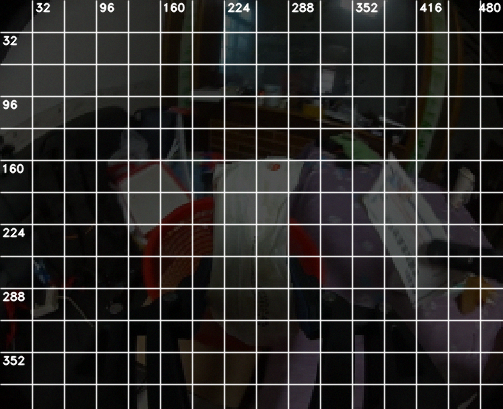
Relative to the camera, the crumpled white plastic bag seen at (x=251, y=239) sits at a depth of 0.100 meters.
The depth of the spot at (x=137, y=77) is 0.944 meters.
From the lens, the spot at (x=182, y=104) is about 1.166 meters away.
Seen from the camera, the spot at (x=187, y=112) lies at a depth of 0.958 meters.
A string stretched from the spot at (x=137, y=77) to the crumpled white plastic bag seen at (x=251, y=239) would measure 1.494 meters.
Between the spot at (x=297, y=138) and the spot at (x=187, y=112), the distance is 0.628 meters.
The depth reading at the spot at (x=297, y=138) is 0.867 meters.
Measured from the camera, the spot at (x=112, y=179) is 0.666 meters away.
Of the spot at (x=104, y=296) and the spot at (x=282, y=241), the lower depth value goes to the spot at (x=282, y=241).
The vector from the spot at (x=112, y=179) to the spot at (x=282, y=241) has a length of 0.840 meters.
